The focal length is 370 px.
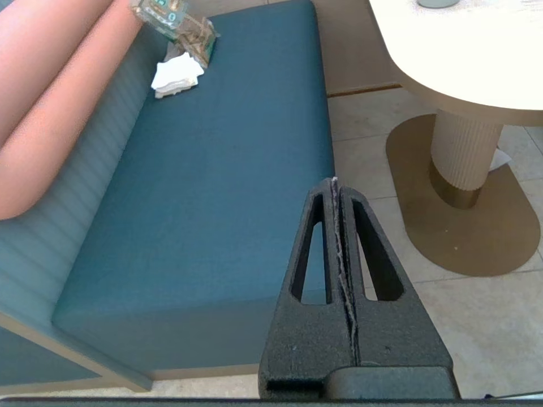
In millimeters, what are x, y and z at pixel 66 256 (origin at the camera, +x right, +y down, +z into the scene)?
(-367, 95, 689)

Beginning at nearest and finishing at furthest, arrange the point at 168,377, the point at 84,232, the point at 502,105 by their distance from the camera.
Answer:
the point at 502,105 → the point at 84,232 → the point at 168,377

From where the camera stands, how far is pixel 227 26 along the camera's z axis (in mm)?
1265

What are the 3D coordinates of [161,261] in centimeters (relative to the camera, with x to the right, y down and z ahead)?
(-18.8, 10.0, 65.0)

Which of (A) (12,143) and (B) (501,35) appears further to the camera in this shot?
(A) (12,143)

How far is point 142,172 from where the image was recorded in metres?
0.83

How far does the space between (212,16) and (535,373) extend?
1.47 metres

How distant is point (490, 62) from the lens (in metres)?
0.39

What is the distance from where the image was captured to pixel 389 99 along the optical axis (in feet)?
5.07

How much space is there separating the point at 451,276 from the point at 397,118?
72.1 cm

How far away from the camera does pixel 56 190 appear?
693mm

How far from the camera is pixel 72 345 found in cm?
67.5

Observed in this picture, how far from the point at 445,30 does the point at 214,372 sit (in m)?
0.84

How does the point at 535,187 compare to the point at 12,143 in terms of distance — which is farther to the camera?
the point at 535,187

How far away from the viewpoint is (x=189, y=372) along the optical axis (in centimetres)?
88.4

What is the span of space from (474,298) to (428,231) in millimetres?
232

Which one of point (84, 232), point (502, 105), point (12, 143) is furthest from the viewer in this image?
point (84, 232)

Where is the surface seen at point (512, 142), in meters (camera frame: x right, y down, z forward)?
(0.868, -0.220, 1.269)

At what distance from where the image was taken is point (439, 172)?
3.677 ft

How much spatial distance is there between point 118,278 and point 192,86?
0.60m

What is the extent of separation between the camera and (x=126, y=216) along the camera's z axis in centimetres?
74.7

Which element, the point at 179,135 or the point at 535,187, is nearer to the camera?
the point at 179,135

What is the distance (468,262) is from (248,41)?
3.033ft
